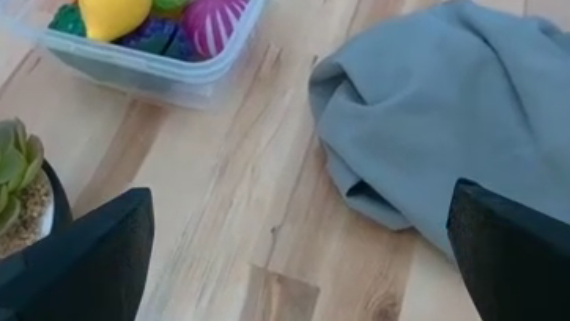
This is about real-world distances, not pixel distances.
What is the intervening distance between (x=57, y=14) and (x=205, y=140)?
0.131 metres

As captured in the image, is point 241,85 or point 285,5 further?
point 285,5

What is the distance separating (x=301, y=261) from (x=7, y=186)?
160 mm

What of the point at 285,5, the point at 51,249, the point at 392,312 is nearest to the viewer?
the point at 51,249

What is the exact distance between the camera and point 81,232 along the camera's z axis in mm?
81

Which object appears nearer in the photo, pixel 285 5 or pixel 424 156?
pixel 424 156

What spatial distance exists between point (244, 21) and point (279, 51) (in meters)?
0.081

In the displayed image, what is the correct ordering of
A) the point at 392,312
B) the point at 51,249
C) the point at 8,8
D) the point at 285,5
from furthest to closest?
1. the point at 285,5
2. the point at 8,8
3. the point at 392,312
4. the point at 51,249

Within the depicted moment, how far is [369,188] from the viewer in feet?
0.978

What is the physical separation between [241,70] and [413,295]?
0.617 feet

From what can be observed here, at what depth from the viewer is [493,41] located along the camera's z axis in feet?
1.008

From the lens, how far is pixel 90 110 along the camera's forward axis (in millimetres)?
348

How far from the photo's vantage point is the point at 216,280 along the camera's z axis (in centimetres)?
29.0

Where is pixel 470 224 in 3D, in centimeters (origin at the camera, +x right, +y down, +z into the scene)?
(3.5, 1.2, 10.0)

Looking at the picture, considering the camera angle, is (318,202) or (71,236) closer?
(71,236)

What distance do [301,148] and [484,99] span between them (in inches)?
4.43

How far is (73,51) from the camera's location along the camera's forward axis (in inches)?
11.58

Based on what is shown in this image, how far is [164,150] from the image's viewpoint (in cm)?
33.2

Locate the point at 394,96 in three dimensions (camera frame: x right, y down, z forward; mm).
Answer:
(61, -36, 288)

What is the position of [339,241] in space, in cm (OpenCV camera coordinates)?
(3.1, 4.6, 30.2)

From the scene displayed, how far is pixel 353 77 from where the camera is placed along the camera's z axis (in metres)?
0.303

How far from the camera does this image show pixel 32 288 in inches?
2.47

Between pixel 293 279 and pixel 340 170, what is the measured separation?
0.218 feet
